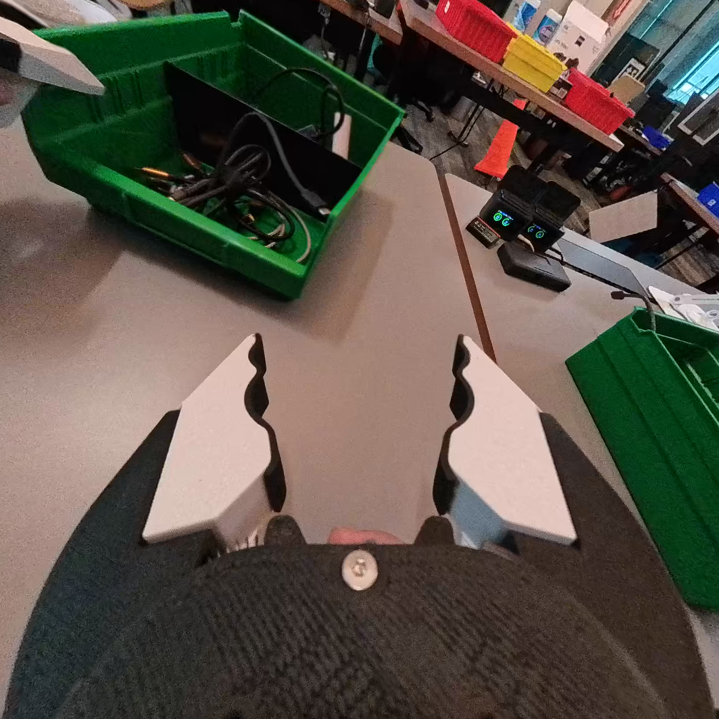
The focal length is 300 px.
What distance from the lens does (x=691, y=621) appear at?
10.60 inches

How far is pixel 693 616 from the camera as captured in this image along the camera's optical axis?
0.273 m

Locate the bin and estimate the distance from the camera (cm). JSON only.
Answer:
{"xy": [218, 241], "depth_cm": 23.0}

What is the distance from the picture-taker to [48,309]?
0.203 m

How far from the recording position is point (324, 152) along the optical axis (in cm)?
31.1

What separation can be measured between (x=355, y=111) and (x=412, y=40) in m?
1.440

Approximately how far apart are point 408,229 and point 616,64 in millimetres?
7041

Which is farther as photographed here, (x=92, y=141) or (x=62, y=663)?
(x=92, y=141)

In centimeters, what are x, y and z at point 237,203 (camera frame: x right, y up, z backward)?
(-12.7, 16.3, -31.6)

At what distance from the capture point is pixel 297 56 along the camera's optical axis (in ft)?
1.181

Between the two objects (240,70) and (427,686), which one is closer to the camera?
(427,686)

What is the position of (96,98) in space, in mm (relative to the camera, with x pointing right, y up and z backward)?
(-199, 198, -229)

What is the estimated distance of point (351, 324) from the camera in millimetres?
299

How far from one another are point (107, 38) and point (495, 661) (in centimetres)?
38.6

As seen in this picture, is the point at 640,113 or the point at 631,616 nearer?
the point at 631,616

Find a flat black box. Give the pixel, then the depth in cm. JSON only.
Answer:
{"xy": [533, 268], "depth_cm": 47.9}

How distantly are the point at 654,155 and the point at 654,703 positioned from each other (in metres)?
5.626

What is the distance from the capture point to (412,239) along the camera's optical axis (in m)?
0.423

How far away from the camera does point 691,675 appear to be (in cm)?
4.3
